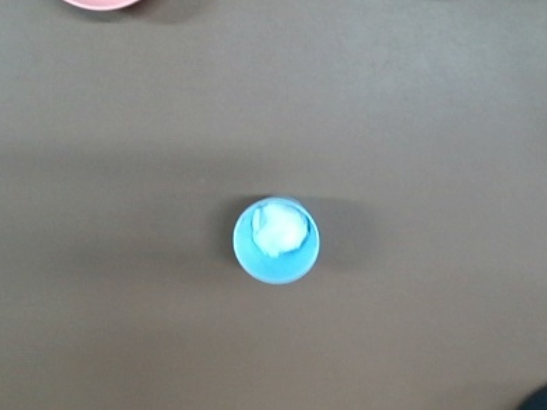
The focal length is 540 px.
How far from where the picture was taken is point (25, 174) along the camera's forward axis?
0.565 metres

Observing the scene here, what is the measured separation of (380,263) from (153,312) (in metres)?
0.251

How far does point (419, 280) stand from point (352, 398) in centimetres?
15.7

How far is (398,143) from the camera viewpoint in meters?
0.530

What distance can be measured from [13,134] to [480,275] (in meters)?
0.500

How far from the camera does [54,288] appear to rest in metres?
0.589

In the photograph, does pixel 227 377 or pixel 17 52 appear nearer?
pixel 17 52

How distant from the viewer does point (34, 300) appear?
59.4cm

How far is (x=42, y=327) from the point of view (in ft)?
1.969

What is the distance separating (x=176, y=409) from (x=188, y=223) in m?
0.224

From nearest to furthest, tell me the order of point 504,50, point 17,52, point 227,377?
1. point 504,50
2. point 17,52
3. point 227,377

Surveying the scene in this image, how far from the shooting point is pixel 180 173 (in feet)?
1.813

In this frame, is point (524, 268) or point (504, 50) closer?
point (504, 50)

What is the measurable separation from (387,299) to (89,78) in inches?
14.73

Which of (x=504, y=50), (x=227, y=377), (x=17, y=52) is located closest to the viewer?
(x=504, y=50)

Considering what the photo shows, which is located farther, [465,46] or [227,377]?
[227,377]

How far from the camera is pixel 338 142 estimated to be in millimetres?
534

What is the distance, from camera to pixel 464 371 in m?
0.573

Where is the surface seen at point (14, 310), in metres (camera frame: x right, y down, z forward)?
(-0.287, 0.118, 0.598)

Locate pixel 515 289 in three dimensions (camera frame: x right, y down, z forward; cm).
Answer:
(25.5, 8.9, 55.0)

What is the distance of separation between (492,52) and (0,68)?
18.58 inches

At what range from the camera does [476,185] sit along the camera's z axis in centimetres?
53.2

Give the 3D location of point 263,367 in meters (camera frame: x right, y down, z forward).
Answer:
(-0.011, 0.182, 0.590)
